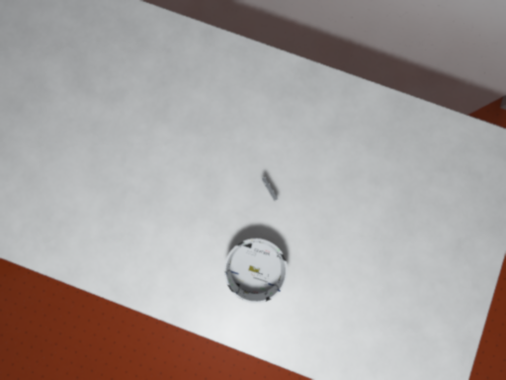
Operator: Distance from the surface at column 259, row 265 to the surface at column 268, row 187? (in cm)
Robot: 16.9
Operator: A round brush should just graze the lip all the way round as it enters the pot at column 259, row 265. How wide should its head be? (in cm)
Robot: 12.0
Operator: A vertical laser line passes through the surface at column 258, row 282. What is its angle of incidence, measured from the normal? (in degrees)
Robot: 0
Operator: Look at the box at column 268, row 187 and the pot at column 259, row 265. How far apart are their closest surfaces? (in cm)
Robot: 8.6
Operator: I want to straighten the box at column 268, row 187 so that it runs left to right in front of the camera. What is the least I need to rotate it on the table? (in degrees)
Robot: 60
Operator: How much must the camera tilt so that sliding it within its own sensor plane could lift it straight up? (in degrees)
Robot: 84
